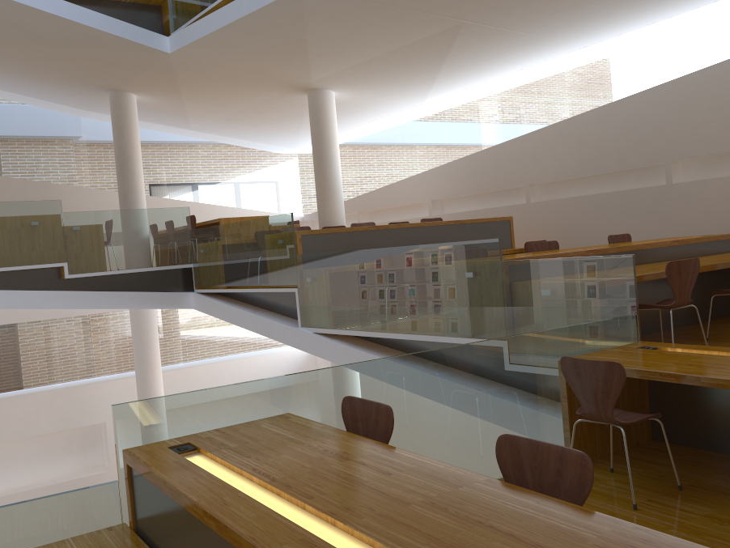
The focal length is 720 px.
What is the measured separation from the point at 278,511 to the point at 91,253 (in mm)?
7536

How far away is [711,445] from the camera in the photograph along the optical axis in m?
4.13

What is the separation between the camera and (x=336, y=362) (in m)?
7.09

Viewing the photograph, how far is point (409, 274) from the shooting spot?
6.18 metres

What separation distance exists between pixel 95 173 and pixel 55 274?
507 cm

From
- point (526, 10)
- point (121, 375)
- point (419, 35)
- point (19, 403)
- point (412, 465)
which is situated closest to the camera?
point (412, 465)

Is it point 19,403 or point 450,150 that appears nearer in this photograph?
point 450,150

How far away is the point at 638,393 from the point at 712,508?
112cm

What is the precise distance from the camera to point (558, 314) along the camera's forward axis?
196 inches

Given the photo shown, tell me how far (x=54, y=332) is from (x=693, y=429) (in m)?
11.6

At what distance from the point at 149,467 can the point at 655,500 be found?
7.81ft

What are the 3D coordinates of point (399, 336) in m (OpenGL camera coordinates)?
(0.30, -0.55, -6.35)

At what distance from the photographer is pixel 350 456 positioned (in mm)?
2550

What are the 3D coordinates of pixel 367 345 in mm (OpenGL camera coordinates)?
(28, -688, -6946)

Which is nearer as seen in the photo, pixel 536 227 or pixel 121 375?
pixel 536 227

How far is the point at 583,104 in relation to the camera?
9.31 meters

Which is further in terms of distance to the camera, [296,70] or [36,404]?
[36,404]

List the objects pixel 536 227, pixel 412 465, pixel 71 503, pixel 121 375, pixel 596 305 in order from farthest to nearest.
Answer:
pixel 121 375 → pixel 536 227 → pixel 596 305 → pixel 71 503 → pixel 412 465

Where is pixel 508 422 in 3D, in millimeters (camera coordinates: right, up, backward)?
(797, -821, -3995)

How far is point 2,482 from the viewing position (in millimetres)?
12710

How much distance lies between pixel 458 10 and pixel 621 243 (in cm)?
300

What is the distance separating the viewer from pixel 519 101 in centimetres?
1022

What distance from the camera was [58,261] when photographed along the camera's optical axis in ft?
28.5
